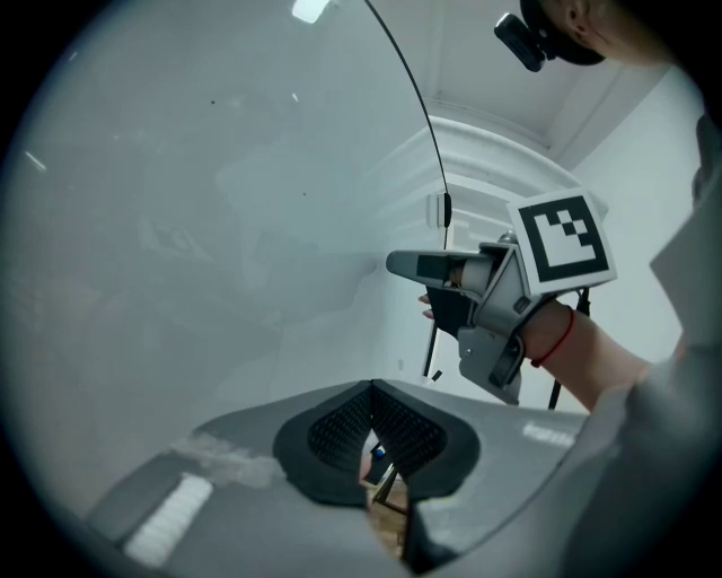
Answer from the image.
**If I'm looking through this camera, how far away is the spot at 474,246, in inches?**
40.1 in

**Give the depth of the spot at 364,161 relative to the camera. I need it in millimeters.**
157 mm

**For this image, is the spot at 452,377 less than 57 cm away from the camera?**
no

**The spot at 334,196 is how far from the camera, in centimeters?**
12.9 cm

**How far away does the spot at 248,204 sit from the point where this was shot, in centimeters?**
7.5 cm

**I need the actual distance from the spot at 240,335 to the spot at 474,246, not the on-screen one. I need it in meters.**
1.285 m

